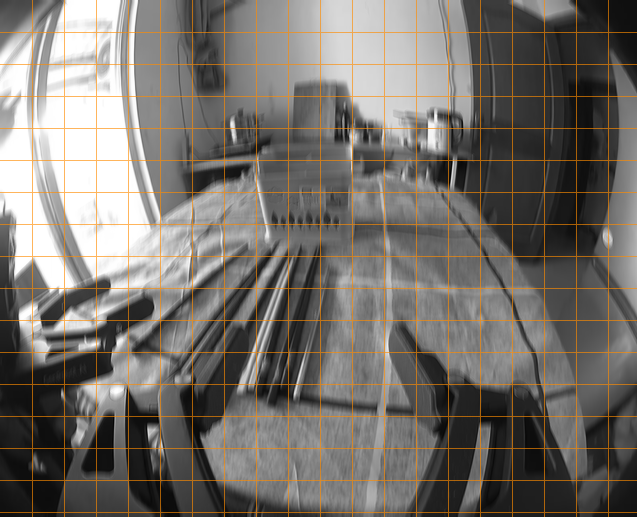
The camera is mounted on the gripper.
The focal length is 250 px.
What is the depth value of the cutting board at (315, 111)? 145.9 cm
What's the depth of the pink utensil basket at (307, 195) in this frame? 35.0 cm
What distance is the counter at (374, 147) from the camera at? 120.7 cm
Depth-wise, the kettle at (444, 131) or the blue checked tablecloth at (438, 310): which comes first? the blue checked tablecloth
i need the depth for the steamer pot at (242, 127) 136.6 cm
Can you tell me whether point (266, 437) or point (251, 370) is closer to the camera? point (266, 437)
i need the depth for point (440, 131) 103.3 cm
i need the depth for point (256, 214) 49.4 cm
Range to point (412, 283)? 28.4 cm
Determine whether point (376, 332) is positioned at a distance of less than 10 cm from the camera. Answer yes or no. no
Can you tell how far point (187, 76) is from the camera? 118.2 cm
